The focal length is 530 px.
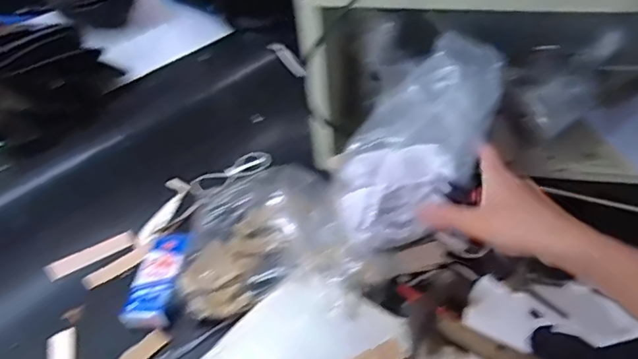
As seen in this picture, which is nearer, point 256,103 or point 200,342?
point 200,342

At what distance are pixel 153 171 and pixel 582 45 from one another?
22.45 inches

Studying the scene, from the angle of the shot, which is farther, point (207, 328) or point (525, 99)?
point (525, 99)

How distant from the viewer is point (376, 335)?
43.4 cm

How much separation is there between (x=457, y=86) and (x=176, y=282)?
327 millimetres

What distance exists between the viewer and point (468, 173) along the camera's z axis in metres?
0.49

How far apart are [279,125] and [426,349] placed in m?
0.41

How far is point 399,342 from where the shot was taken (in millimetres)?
425

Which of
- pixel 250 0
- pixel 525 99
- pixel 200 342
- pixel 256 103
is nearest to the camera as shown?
pixel 200 342

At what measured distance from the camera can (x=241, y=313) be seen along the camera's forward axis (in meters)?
0.51

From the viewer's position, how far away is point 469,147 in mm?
502

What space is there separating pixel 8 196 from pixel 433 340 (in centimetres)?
47.7

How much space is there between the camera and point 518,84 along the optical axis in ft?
2.19

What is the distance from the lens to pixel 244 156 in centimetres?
70.8

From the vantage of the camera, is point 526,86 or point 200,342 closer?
point 200,342

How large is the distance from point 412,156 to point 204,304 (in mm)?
248

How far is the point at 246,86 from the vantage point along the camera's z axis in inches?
29.38

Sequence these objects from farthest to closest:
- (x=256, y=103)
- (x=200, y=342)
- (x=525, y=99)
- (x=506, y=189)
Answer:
(x=256, y=103), (x=525, y=99), (x=200, y=342), (x=506, y=189)

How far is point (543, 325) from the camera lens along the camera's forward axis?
0.48 metres

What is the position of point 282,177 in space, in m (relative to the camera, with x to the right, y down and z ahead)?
(-0.036, -0.002, 0.525)

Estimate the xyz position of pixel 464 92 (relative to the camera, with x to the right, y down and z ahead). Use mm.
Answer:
(139, -82, 503)

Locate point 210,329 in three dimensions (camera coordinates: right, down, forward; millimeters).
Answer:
(-104, 143, 505)

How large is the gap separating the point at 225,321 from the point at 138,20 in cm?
61.9
